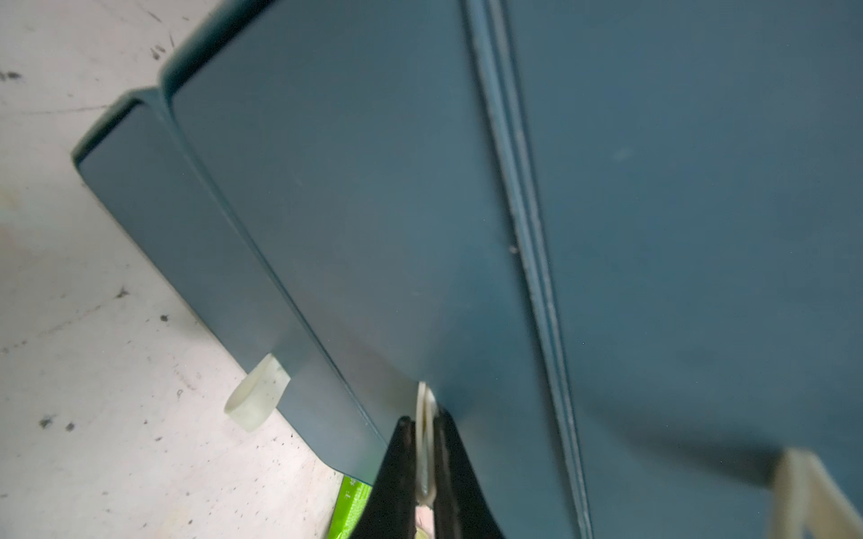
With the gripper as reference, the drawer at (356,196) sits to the left.
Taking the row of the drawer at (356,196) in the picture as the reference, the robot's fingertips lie below it.
